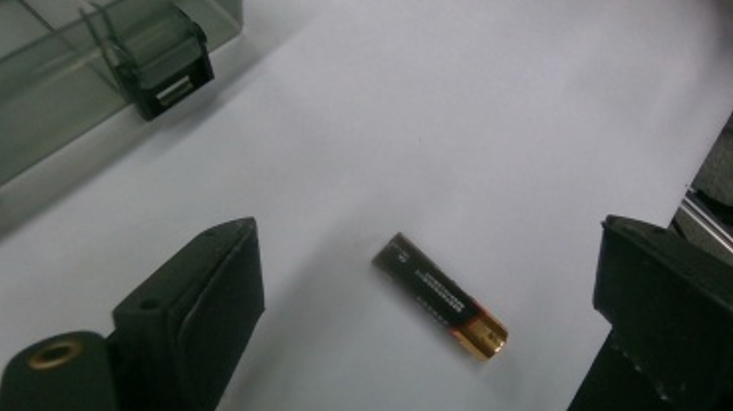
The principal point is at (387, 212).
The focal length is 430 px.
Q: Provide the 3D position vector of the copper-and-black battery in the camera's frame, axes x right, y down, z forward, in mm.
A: (19, 29, 137)
